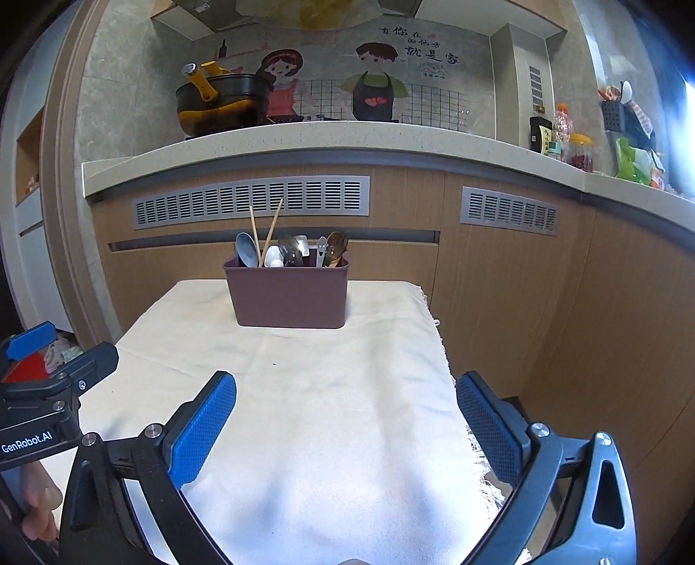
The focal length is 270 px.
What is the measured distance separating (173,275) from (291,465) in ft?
1.89

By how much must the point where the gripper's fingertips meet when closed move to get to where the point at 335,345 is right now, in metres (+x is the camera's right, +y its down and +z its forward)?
(-0.016, 0.035, 0.248)

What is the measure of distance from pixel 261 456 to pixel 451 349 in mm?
573

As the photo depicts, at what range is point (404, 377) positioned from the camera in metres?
0.31

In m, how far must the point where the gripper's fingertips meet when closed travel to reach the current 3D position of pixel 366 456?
0.15

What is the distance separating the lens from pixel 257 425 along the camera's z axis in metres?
0.25

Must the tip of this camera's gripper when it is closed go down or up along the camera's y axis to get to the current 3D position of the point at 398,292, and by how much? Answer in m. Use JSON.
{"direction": "up", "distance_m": 0.042}

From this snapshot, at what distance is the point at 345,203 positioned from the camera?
0.51 meters

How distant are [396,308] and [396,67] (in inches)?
39.34

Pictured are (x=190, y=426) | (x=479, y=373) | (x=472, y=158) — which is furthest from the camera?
(x=479, y=373)

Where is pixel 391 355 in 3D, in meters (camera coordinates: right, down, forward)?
(0.061, 0.081, 0.347)

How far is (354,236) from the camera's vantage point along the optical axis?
54.3 centimetres

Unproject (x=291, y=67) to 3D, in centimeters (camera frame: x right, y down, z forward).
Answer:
(-22.2, -92.7, 78.1)

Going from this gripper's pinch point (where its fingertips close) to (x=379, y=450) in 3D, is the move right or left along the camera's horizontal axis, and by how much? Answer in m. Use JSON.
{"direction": "right", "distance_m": 0.031}

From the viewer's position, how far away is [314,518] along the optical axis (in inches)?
6.31

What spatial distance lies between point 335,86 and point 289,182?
2.286 ft

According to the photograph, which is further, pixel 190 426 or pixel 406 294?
pixel 406 294

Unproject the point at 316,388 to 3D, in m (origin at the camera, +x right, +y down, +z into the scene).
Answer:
(-0.034, 0.110, 0.301)

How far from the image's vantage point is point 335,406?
0.28 m

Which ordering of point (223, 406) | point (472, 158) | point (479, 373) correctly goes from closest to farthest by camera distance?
point (223, 406)
point (472, 158)
point (479, 373)

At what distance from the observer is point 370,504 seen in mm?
173

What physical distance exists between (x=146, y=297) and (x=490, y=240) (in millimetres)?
905

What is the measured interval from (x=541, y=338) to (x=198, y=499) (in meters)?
0.87

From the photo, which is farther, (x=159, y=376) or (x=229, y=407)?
(x=159, y=376)

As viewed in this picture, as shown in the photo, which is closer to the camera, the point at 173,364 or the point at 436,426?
the point at 436,426

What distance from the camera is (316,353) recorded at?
1.178 feet

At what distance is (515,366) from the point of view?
692 millimetres
